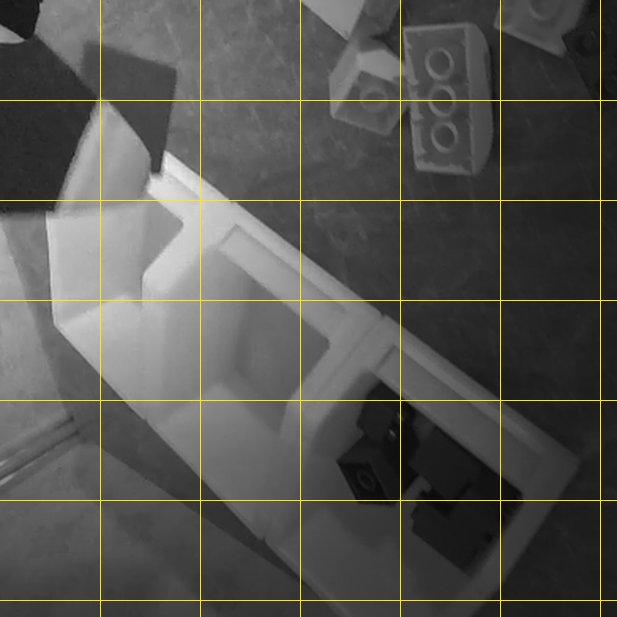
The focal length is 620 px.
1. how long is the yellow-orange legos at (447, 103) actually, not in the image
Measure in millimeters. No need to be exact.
Roughly 64 mm.
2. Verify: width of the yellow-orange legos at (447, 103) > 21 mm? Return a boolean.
True
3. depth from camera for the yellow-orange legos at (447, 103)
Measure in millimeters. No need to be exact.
Roughly 276 mm.
